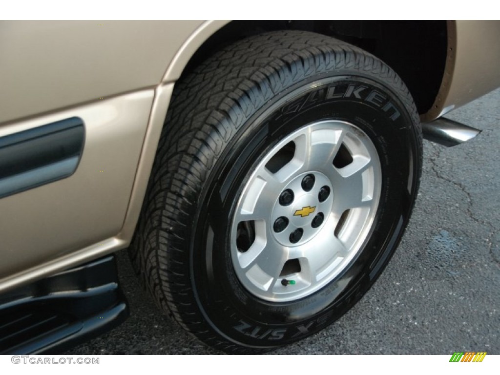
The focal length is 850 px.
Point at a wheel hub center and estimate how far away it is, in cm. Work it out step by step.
Pixel: (301, 208)
Endpoints: (281, 244), (322, 174)
Apparent size = √((322 - 281)² + (244 - 174)²) = 81 px
Physical size ≈ 18.6 cm
Depth = focal length · physical size / apparent size = 850 · 18.6 / 81 = 195.2 cm
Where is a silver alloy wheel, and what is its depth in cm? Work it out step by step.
Pixel: (305, 211)
Endpoints: (256, 295), (355, 126)
Apparent size = √((355 - 256)² + (295 - 126)²) = 196 px
Physical size ≈ 45.4 cm
Depth = focal length · physical size / apparent size = 850 · 45.4 / 196 = 196.9 cm
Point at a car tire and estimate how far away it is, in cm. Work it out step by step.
Pixel: (277, 188)
Endpoints: (199, 338), (352, 46)
Apparent size = √((352 - 199)² + (338 - 46)²) = 330 px
Physical size ≈ 72.4 cm
Depth = focal length · physical size / apparent size = 850 · 72.4 / 330 = 186.5 cm
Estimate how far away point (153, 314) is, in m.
2.179
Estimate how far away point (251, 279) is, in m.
1.952
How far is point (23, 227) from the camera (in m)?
1.594
